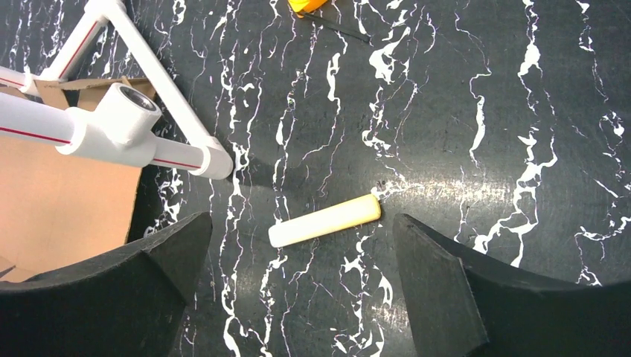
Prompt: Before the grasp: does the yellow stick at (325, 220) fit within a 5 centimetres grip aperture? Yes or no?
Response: yes

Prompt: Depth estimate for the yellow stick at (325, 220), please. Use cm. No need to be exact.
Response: The depth is 31 centimetres.

